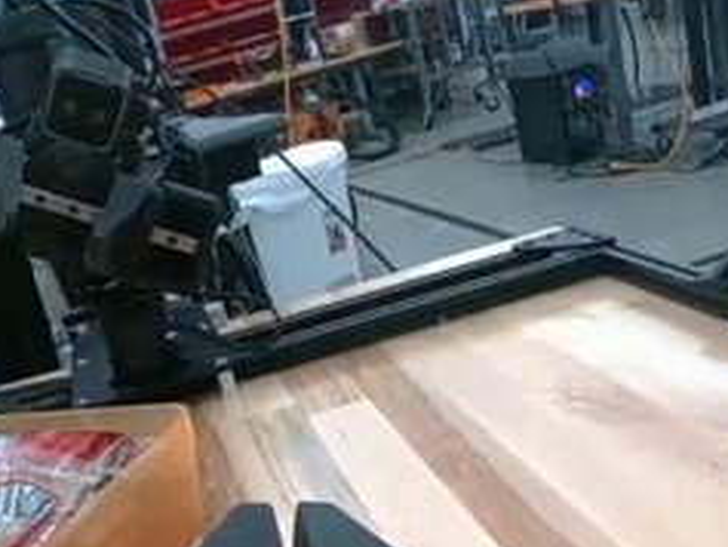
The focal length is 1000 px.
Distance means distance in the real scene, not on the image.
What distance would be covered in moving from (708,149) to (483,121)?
0.970 metres

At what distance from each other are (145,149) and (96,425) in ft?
0.656

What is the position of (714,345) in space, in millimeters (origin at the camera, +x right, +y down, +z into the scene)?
(201, 44, 623)

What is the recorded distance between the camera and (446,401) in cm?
61.7

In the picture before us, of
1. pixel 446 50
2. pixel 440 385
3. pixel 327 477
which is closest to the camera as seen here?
pixel 327 477

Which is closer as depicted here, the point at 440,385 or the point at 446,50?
the point at 440,385

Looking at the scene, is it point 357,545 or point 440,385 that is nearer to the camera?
point 357,545

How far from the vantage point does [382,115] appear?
4.401m

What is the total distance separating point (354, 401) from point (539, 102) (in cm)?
350.3

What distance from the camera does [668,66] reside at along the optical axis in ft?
13.442

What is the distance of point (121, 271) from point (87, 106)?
0.098 m

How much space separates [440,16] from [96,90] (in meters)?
3.962

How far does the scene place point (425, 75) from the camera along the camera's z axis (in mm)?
4370

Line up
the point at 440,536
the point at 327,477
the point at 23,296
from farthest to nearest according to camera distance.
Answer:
1. the point at 23,296
2. the point at 327,477
3. the point at 440,536

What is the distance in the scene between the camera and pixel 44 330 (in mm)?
964

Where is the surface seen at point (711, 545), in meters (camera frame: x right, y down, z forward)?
(0.139, 0.112, 0.424)

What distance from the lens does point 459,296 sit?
29.95 inches

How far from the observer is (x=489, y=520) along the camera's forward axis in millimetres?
469

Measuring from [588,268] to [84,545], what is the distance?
482 mm

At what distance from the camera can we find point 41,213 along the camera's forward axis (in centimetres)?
56.3

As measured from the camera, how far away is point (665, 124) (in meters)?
3.969

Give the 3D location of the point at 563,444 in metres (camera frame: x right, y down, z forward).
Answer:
(0.101, 0.089, 0.534)

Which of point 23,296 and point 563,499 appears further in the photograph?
point 23,296
